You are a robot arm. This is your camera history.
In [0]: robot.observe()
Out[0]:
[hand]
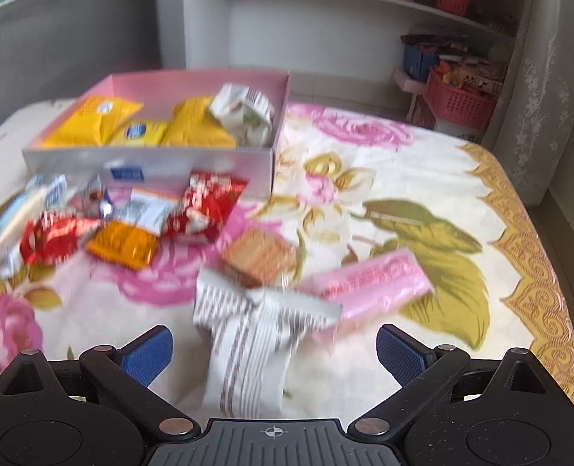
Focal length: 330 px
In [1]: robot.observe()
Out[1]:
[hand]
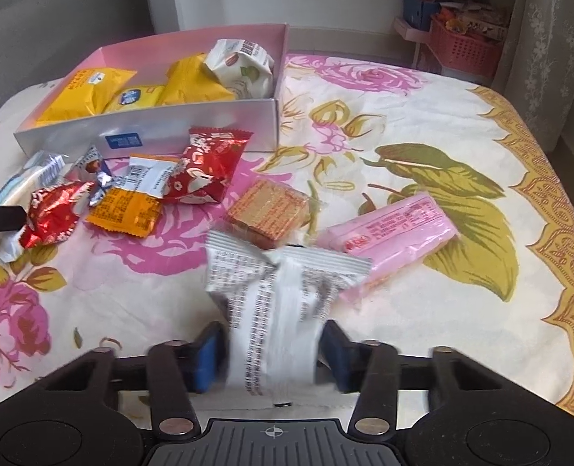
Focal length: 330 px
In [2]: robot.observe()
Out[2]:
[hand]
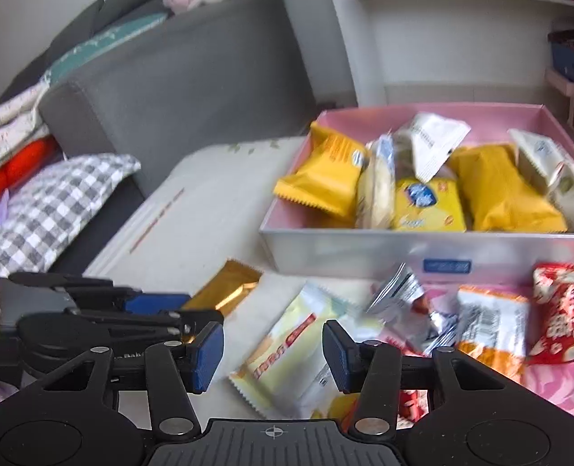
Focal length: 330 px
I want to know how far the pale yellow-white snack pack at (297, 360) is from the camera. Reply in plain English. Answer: From the lens, the pale yellow-white snack pack at (297, 360) is about 0.184 metres away.
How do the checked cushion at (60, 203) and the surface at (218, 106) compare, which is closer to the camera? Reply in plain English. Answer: Between the checked cushion at (60, 203) and the surface at (218, 106), the one that comes first in depth is the checked cushion at (60, 203).
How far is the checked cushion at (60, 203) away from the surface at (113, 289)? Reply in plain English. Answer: The segment joining the checked cushion at (60, 203) and the surface at (113, 289) has a length of 0.257 metres.
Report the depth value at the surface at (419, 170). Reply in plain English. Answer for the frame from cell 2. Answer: Measured from the camera, the surface at (419, 170) is 0.254 metres away.
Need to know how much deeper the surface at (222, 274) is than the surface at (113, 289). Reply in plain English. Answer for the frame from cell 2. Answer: Taking the surface at (113, 289) as the reference, the surface at (222, 274) is farther away by 0.054 metres.
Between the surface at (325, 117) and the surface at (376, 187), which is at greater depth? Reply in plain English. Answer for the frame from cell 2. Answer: Comparing the surface at (376, 187) and the surface at (325, 117), the more distant object is the surface at (325, 117).
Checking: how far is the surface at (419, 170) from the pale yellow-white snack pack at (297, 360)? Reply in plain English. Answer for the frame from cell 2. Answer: The surface at (419, 170) and the pale yellow-white snack pack at (297, 360) sit about 0.175 metres from each other.
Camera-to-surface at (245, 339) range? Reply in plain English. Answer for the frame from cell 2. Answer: The surface at (245, 339) lies at roughly 0.221 metres from the camera.
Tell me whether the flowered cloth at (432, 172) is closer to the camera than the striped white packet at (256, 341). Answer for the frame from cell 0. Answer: no
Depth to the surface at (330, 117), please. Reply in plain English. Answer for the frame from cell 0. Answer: Looking through the camera, the surface at (330, 117) is about 0.392 metres away.
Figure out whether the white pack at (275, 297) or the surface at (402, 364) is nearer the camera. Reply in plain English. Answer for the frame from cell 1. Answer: The nearer to the camera, of the surface at (402, 364) and the white pack at (275, 297), is the surface at (402, 364).
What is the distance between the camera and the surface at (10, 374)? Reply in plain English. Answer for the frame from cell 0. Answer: The surface at (10, 374) appears at a camera distance of 0.059 metres.
